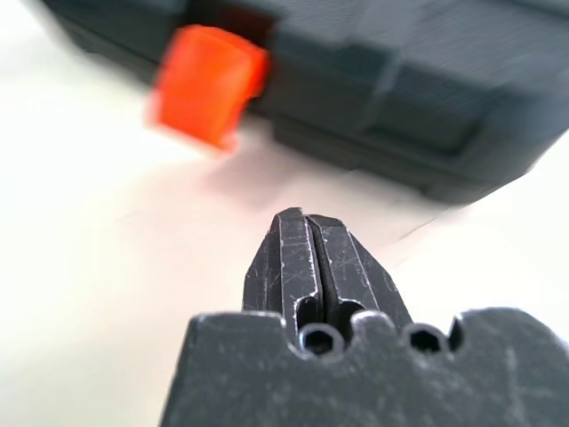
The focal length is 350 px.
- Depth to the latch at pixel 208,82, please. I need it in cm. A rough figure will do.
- 11 cm
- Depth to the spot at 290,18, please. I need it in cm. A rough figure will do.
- 12 cm
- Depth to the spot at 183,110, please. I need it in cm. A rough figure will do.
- 12 cm
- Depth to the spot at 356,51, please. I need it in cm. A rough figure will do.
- 11 cm
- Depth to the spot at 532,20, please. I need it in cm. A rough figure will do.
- 12 cm
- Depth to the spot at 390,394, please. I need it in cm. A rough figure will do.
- 4 cm
